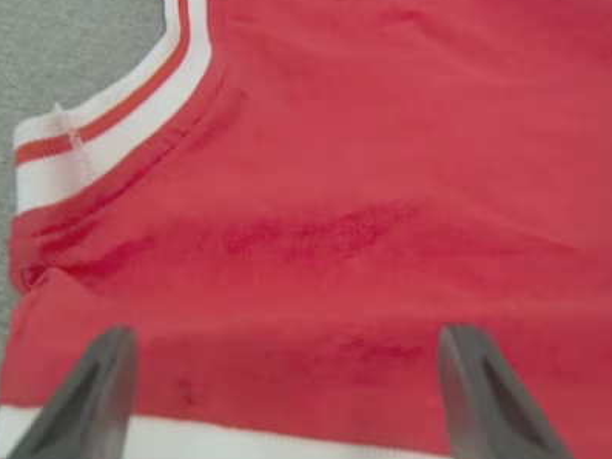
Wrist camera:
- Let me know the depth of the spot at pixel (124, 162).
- 0.198 metres
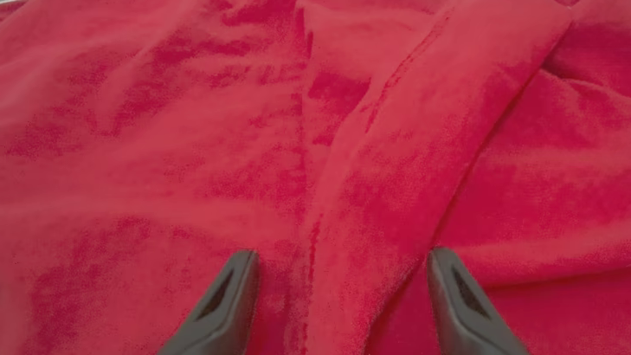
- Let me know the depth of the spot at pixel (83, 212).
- 0.135 metres
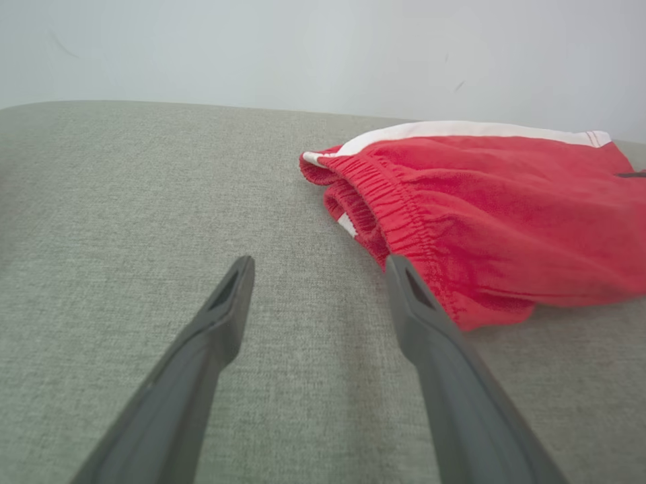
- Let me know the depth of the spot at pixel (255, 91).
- 0.504 metres
